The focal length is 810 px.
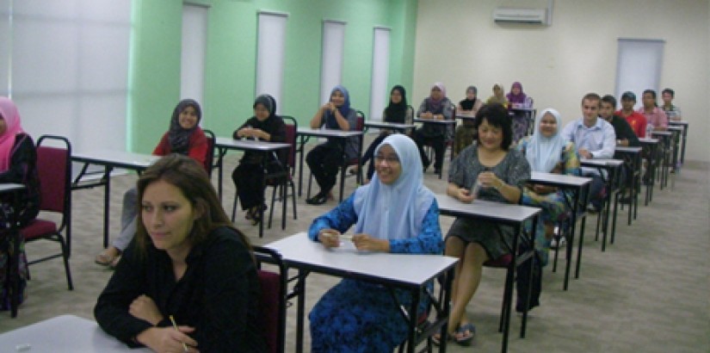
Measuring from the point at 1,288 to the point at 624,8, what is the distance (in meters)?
13.1

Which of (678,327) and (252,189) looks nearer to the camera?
(678,327)

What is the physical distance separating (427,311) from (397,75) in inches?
518

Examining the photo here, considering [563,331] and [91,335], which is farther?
[563,331]

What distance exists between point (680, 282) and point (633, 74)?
9.89 meters

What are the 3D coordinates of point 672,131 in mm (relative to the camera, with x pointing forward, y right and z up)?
(11008, 4303, 612)

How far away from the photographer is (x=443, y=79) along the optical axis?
53.5 feet

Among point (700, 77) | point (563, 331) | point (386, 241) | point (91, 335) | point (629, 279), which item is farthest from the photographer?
point (700, 77)

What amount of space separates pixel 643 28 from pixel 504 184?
38.2 ft

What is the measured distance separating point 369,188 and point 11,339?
1.72 m

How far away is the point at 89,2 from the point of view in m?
8.30

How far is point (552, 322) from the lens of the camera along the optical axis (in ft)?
14.9

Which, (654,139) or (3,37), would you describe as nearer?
(3,37)

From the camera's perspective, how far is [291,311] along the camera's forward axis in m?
4.45

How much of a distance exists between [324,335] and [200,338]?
3.17 feet

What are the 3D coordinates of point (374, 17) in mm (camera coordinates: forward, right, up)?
(14797, 360, 2892)

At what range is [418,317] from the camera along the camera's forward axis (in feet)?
9.73

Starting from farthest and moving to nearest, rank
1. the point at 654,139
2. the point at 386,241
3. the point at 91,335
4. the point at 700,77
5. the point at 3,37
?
1. the point at 700,77
2. the point at 654,139
3. the point at 3,37
4. the point at 386,241
5. the point at 91,335

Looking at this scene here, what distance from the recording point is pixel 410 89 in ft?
54.2

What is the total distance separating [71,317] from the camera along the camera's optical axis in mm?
2037

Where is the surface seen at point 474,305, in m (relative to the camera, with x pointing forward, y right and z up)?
(4.79, 0.71, -0.76)

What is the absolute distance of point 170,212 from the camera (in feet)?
6.66

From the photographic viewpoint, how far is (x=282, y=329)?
2.16m
